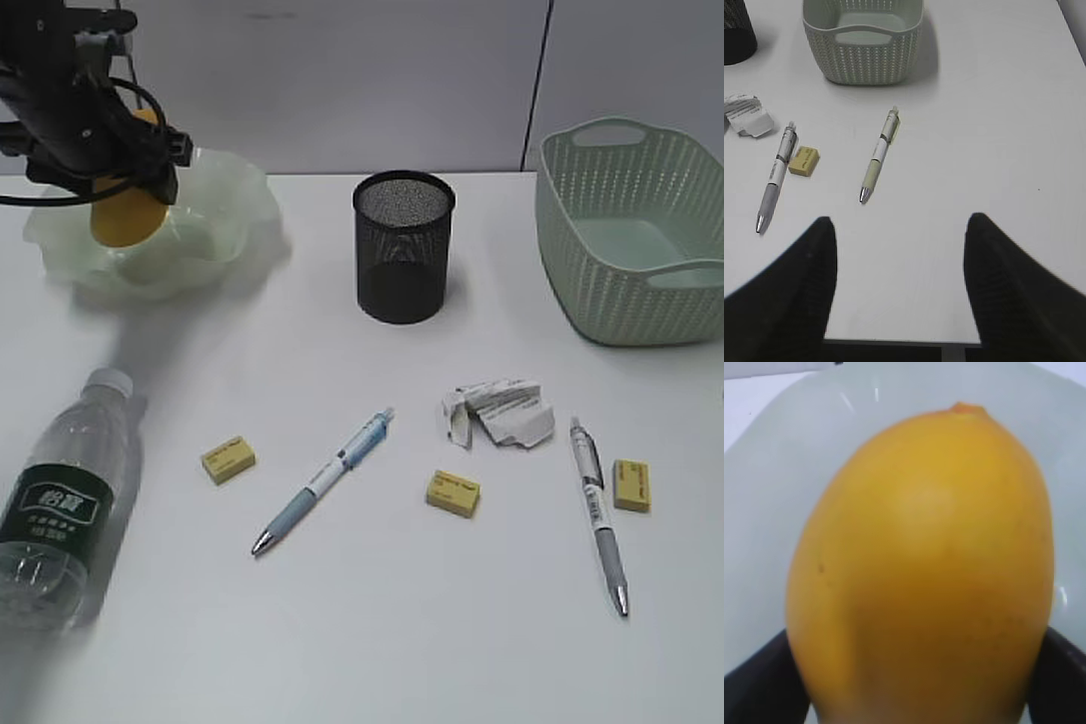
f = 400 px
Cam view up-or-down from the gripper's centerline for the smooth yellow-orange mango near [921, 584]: up
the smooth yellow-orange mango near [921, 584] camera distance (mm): 76
